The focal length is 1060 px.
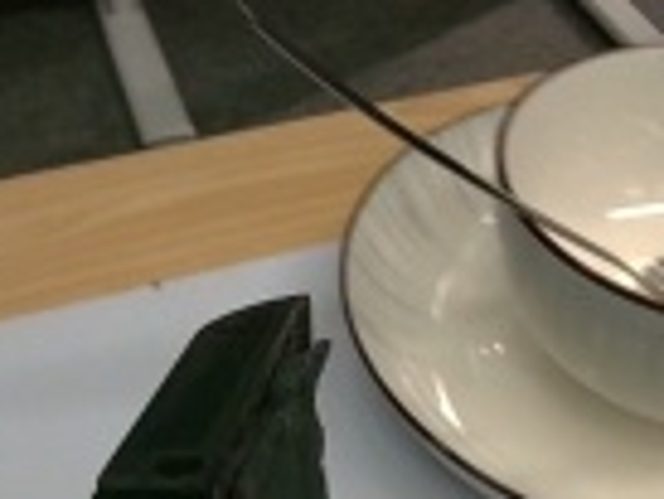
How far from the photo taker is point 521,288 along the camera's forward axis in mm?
247

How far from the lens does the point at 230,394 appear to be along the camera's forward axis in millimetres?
86

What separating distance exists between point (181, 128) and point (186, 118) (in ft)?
0.07

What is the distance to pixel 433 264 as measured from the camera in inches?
12.17

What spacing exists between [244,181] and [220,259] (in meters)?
0.04

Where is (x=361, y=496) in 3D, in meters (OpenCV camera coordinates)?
(0.008, 0.063, 0.265)

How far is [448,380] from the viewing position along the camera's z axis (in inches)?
10.89

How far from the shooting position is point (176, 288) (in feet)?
1.07

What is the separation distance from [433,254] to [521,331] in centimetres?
3.6

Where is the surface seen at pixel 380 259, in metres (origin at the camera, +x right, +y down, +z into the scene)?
(0.014, 0.003, 0.295)

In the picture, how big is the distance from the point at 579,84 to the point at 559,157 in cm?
2.1

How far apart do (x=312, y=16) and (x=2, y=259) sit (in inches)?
56.00

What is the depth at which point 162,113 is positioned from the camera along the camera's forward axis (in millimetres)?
1473

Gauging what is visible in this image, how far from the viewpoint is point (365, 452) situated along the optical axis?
276mm

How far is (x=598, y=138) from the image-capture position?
0.28m

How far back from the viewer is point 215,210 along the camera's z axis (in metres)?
0.39

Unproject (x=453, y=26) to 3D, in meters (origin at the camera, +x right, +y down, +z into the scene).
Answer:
(0.198, -0.351, 1.704)

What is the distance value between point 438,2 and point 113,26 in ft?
1.70
